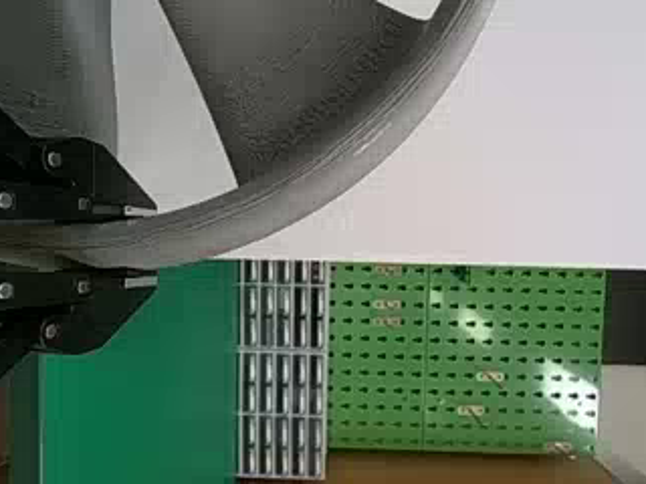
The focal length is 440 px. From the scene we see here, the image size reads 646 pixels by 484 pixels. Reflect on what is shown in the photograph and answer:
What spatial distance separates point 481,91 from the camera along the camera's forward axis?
34.5 cm

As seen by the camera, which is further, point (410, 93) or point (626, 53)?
point (626, 53)

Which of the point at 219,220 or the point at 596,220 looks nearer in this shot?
the point at 219,220

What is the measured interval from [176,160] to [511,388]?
1.171 m

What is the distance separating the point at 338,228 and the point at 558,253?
177mm

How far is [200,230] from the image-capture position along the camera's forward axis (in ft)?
0.399

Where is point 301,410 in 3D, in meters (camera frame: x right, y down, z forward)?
(-0.053, 0.420, 1.081)

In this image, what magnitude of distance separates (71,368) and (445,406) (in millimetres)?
1049

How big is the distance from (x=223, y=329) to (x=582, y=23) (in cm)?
84.0

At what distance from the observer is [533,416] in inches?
47.41

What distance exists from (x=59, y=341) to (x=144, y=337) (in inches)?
19.80

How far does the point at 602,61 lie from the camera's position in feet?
1.112

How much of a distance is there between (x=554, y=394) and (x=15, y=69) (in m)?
1.383

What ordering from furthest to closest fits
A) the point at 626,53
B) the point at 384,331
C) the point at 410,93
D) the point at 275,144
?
the point at 384,331 → the point at 626,53 → the point at 275,144 → the point at 410,93

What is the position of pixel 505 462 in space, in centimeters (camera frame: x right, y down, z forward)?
(50.4, 61.1, 117.9)

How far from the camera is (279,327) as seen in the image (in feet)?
3.557

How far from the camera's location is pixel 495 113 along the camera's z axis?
0.344 metres

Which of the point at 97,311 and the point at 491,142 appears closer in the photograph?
the point at 97,311

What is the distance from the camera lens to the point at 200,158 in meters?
0.358

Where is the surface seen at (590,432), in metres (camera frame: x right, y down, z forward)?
(0.753, 0.538, 1.197)

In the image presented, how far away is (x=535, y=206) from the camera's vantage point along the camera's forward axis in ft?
1.128

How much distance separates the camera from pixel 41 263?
132mm

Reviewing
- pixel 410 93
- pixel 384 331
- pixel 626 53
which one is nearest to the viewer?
pixel 410 93
